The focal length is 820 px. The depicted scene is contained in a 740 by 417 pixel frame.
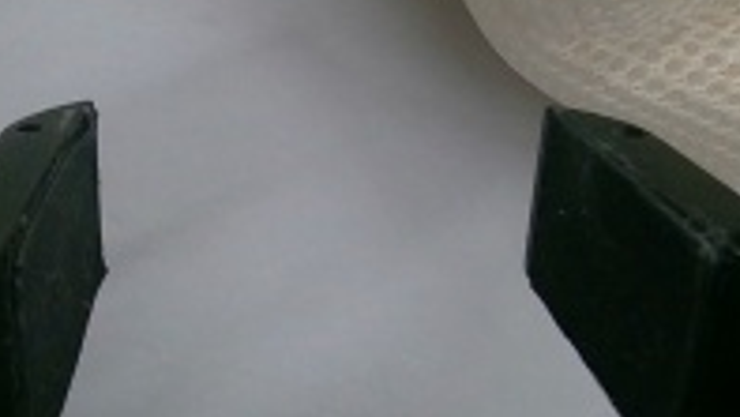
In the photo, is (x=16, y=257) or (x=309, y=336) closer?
(x=16, y=257)

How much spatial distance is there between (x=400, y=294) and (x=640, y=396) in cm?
8.0

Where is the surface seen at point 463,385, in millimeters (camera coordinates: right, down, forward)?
(17, 34, 167)

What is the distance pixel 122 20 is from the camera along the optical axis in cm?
15.5

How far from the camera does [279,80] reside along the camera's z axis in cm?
16.7

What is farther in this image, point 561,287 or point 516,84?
point 516,84

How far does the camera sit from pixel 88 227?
0.313ft

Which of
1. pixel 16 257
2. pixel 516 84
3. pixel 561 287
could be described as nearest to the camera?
pixel 16 257

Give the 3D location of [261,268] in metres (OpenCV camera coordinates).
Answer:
(-0.021, 0.011, 0.155)

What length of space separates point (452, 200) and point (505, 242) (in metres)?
0.01

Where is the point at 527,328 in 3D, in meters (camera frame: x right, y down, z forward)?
(0.031, 0.024, 0.176)

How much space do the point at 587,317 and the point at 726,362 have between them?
0.74 inches

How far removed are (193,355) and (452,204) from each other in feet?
0.21

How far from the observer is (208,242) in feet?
0.50

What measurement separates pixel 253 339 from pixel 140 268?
0.03 meters

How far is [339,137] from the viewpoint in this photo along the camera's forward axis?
0.17 meters

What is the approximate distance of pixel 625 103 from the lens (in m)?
0.17

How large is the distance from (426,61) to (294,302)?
0.06m

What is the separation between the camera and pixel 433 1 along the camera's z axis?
0.19 m

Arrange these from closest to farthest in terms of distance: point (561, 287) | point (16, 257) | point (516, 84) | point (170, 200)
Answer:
point (16, 257), point (561, 287), point (170, 200), point (516, 84)

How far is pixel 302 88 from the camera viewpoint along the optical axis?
169mm

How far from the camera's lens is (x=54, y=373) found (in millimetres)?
80

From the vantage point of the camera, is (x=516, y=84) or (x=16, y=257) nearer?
(x=16, y=257)
